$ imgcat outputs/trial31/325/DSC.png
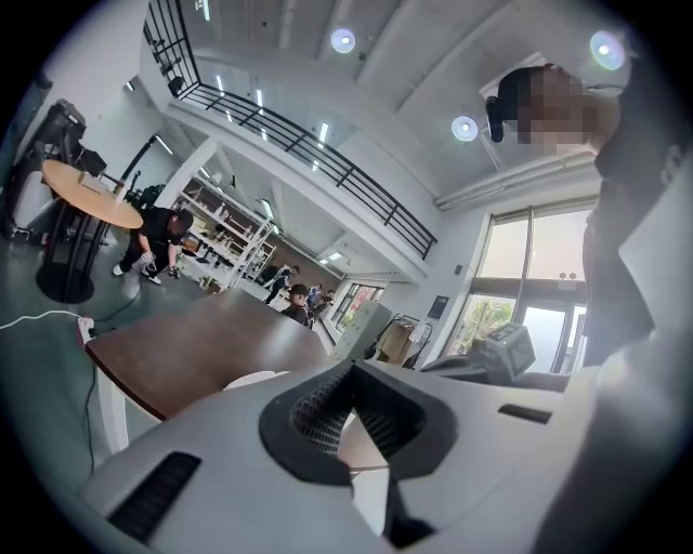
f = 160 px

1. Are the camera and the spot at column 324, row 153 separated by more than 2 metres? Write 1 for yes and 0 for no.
1
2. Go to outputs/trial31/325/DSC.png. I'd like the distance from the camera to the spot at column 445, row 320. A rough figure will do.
It's roughly 2.5 metres from the lens.
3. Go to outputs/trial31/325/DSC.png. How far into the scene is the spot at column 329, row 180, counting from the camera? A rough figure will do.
About 3.1 metres from the camera.
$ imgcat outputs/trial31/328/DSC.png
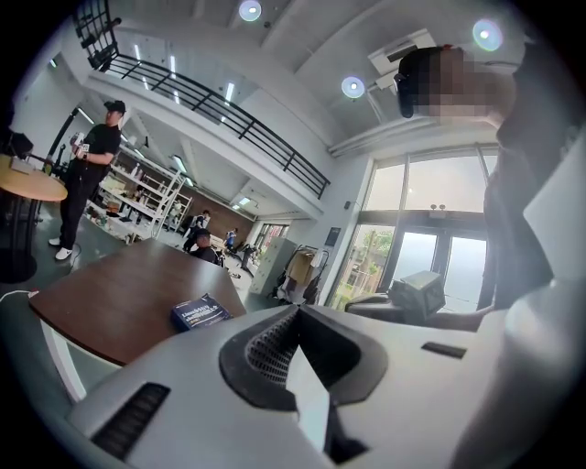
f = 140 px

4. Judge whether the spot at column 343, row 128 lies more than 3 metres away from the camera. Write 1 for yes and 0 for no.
1
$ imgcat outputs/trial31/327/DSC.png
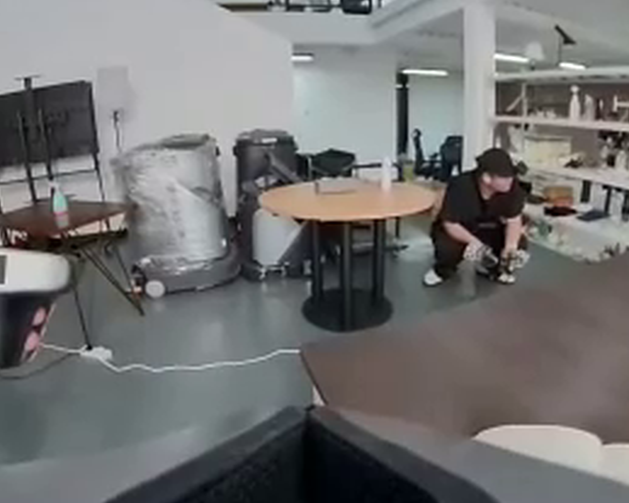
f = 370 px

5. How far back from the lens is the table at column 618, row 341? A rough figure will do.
That's 0.6 metres.
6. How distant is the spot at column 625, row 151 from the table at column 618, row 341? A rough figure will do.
3.0 metres
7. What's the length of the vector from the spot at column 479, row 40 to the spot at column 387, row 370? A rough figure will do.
That's roughly 3.9 metres.
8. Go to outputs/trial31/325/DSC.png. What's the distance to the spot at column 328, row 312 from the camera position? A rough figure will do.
Close to 6.3 metres.
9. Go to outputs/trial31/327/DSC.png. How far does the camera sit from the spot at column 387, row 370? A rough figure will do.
Close to 0.6 metres.
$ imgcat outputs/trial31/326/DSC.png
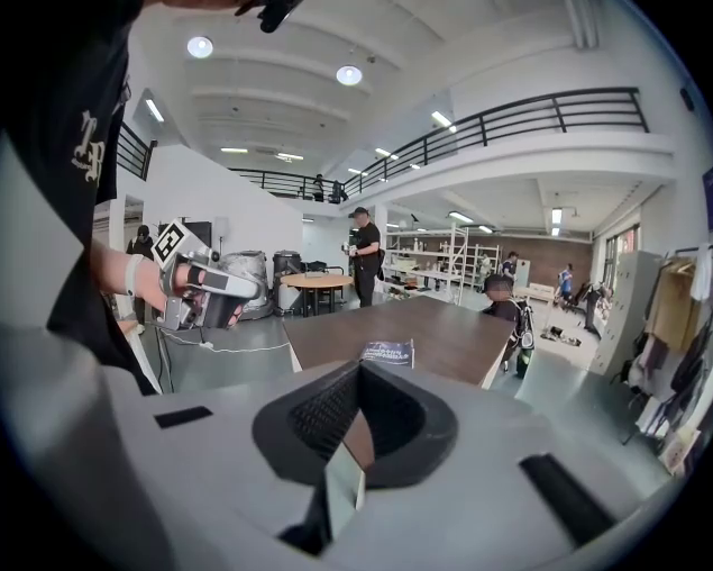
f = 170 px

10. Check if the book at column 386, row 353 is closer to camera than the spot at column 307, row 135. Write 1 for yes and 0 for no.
1
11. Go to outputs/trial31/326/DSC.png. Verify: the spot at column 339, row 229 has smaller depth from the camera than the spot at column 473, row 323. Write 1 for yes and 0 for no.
0
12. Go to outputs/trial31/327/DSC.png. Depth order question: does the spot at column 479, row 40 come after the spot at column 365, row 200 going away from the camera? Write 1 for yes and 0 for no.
1
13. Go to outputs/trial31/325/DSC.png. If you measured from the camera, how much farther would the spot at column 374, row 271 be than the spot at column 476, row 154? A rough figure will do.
Looks like 2.5 metres.
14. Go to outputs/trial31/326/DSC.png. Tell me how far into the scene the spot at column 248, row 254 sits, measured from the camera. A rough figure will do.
About 2.4 metres from the camera.
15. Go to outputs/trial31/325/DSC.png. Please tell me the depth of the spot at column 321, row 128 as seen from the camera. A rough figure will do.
It's 4.3 metres away.
